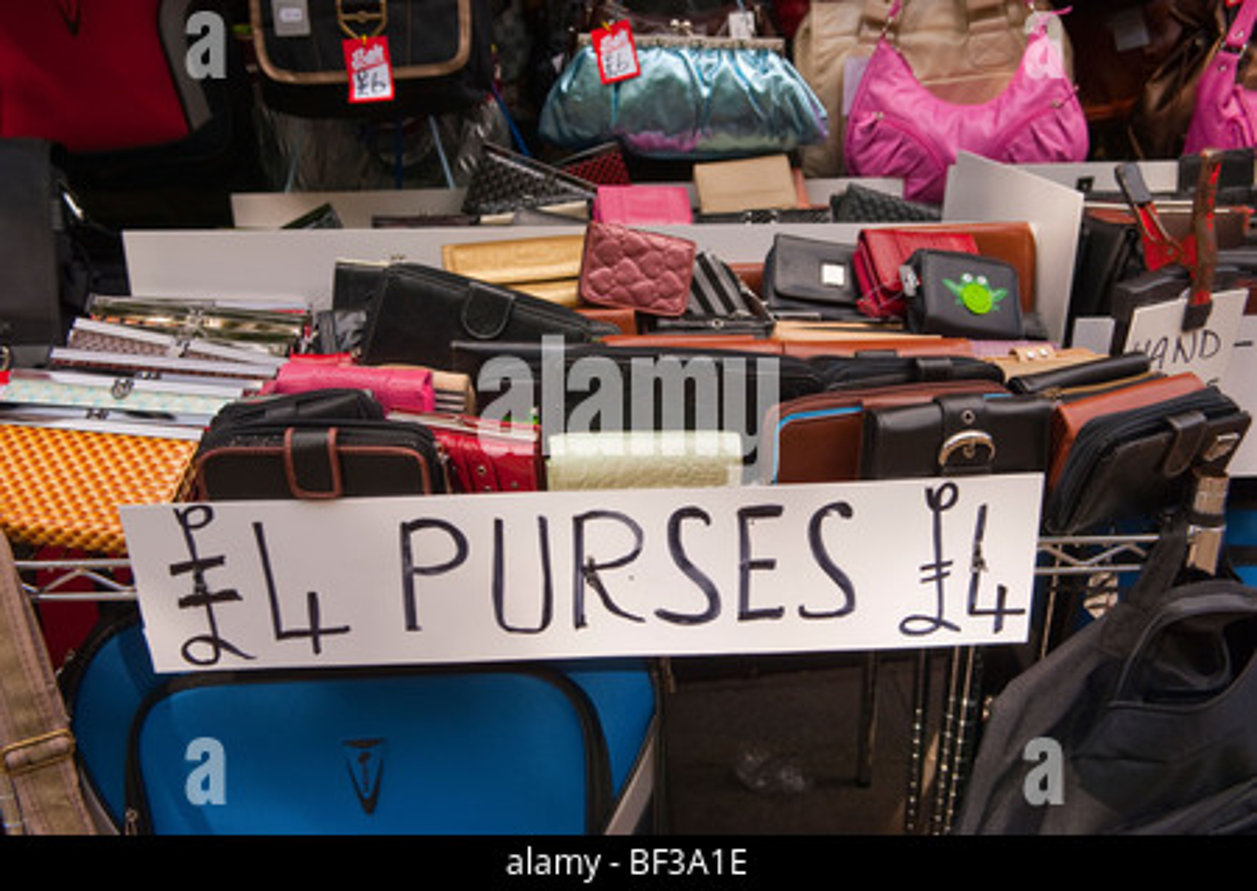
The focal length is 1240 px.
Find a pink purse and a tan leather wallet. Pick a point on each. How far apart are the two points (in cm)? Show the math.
Pink purse: at (358, 378), depth ≈ 75.2 cm
Tan leather wallet: at (523, 263), depth ≈ 100.4 cm
Offset across the image ≈ 13.2 cm
Depth offset = 100.4 − 75.2 = 25.2 cm
Straight-line distance = √(offset across the image² + depth offset²) = √(13.2² + 25.2²) = 28.4 cm
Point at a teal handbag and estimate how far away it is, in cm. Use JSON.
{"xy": [688, 101], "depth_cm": 127.4}
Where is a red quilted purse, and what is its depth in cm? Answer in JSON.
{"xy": [635, 269], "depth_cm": 97.3}
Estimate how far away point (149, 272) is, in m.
1.009
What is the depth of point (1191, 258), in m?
0.881
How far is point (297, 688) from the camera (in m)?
0.747
